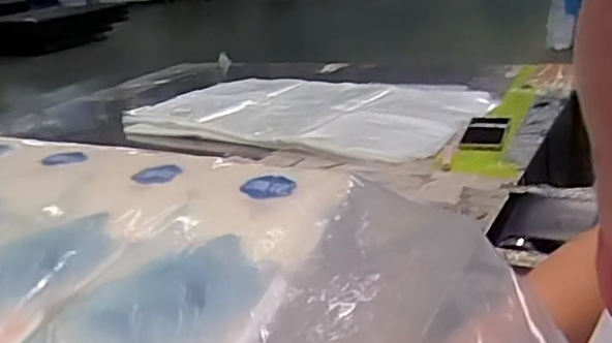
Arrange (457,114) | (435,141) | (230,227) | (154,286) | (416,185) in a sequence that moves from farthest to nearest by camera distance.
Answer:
(457,114)
(435,141)
(416,185)
(230,227)
(154,286)

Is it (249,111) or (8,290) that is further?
(249,111)

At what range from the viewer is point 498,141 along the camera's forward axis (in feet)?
3.781

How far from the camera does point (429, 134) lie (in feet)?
4.041

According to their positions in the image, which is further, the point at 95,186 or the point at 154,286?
the point at 95,186

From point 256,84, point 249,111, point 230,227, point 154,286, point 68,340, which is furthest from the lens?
point 256,84

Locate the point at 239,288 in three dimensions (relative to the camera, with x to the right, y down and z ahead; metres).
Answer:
(-0.029, 0.051, 0.266)

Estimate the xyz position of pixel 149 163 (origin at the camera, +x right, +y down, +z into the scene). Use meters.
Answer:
(-0.112, -0.006, 0.441)

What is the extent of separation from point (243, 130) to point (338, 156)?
283mm

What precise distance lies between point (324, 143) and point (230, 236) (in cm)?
90.5

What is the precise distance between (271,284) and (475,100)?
49.51 inches

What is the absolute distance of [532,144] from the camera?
1.148m

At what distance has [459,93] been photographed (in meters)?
1.500

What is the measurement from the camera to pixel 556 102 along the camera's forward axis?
1355 mm

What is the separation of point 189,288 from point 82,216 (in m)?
0.127

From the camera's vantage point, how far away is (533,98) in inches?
55.01

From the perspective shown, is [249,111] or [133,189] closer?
[133,189]

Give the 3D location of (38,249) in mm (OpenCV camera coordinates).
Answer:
(-139, 41, 321)

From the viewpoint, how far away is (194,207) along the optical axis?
35.4 cm

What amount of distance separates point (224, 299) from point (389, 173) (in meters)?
0.826

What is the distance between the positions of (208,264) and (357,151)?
2.924 feet

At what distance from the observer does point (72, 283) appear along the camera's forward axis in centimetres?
28.8

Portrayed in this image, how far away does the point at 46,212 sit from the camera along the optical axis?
363 millimetres
